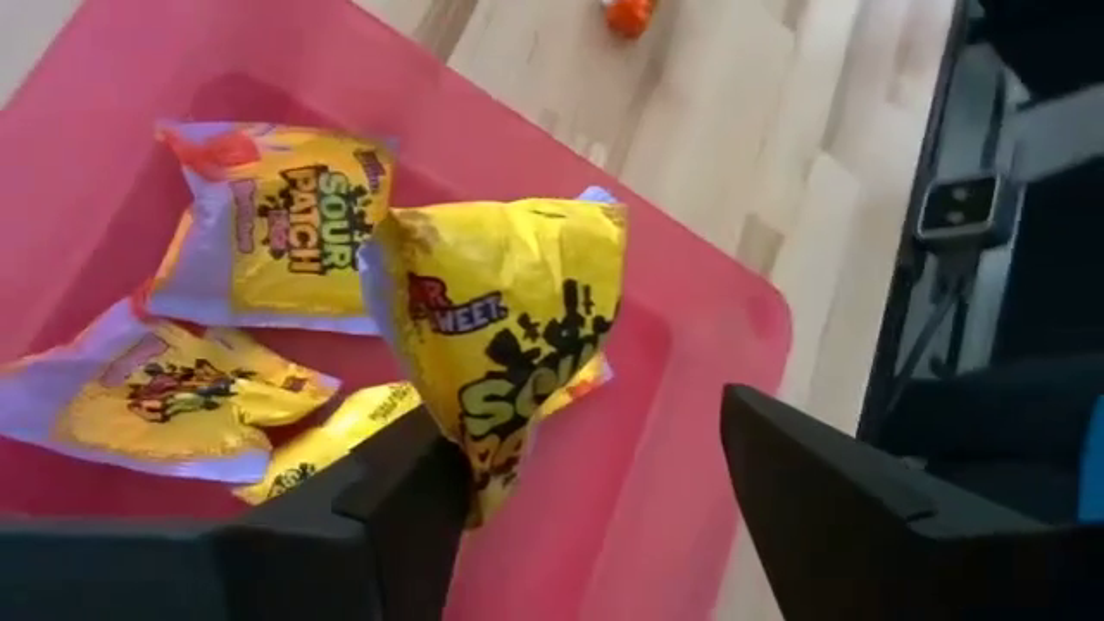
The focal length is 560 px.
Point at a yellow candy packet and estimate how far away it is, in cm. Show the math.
Pixel: (288, 183)
Opposite edges: (265, 325), (277, 125)
Size in pixels = sqrt((277 - 265)**2 + (325 - 125)**2) = 200 px
Physical size ~ 6.9 cm
Depth = focal length * physical size / size in pixels = 560 * 6.9 / 200 = 19.3 cm
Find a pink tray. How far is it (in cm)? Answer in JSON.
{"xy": [604, 545], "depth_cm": 25.5}
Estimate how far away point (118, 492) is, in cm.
18.2
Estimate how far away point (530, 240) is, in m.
0.076
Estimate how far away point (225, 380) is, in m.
0.180
